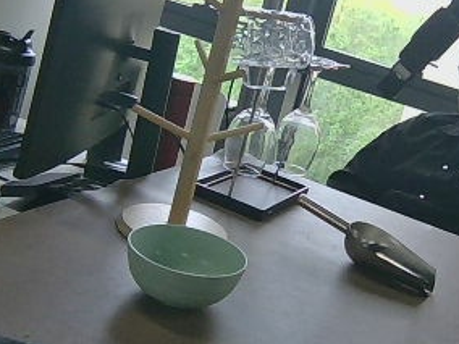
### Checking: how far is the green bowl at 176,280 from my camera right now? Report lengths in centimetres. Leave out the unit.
80.2

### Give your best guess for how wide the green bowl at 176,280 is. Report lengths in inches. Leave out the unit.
5.4

